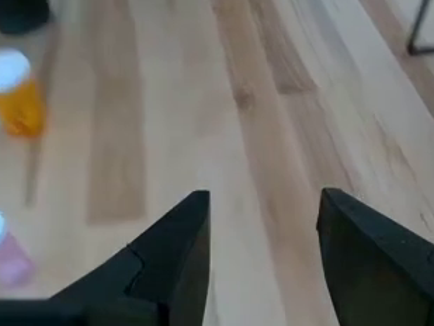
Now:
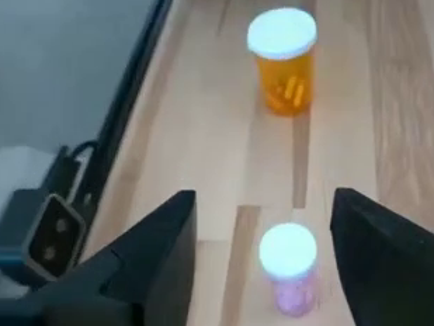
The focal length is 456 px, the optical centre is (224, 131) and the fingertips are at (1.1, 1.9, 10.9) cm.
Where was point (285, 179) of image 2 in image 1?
[19, 187]
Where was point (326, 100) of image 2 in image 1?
[59, 121]
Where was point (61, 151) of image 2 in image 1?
out of view
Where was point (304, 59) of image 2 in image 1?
[30, 91]
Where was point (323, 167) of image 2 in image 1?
[51, 174]
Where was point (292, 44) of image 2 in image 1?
[9, 79]
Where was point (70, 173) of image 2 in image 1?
out of view
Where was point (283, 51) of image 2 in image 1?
[2, 86]
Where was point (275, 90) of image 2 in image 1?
[13, 117]
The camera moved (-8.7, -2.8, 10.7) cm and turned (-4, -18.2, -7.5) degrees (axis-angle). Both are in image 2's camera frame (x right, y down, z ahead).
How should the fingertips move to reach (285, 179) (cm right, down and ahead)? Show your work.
Same point in image 1: (19, 187)
Lens distortion: small
Without the rotation = (19, 187) rotated by (4, 18.2, 7.5) degrees = (173, 136)
Parallax in x = 173 − 285 = -112 px
Pixels from centre = 173 − 224 = -51 px
Depth = (focal length × move right − pixels from centre × move ahead) ÷ parallax = (456 × (-8.7) − (-51) × 10.7) ÷ (-112) = (-3967.2 − (-545.7)) ÷ (-112) = -3421.5 ÷ (-112) = 30.5 cm
Right of the camera = (x − centre x) × depth ÷ focal length = (285 − 224) × 30.5 ÷ 456 = 4.1 cm
Down from the camera = (y − centre y) × depth ÷ focal length = (179 − 131) × 30.5 ÷ 456 = 3.2 cm
Offset = (right, down, depth) − fingertips = (4.1, 3.2, 30.5) − (1.1, 1.9, 10.9) = (3.0, 1.3, 19.6) cm
If I closed now, would that point be between the fingertips? no
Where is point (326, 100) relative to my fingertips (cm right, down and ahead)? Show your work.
Same point in image 1: (59, 121)
Lens distortion: small
Without the rotation = (59, 121) rotated by (4, 18.2, 7.5) degrees = (214, 79)
Parallax in x = 214 − 326 = -112 px
Pixels from centre = 214 − 224 = -10 px
Depth = (focal length × move right − pixels from centre × move ahead) ÷ parallax = (456 × (-8.7) − (-10) × 10.7) ÷ (-112) = (-3967.2 − (-107)) ÷ (-112) = -3860.2 ÷ (-112) = 34.5 cm
Right of the camera = (x − centre x) × depth ÷ focal length = (326 − 224) × 34.5 ÷ 456 = 7.7 cm
Down from the camera = (y − centre y) × depth ÷ focal length = (100 − 131) × 34.5 ÷ 456 = -2.3 cm
Offset = (right, down, depth) − fingertips = (7.7, -2.3, 34.5) − (1.1, 1.9, 10.9) = (6.6, -4.2, 23.6) cm
If I closed now, would that point be between the fingertips? no
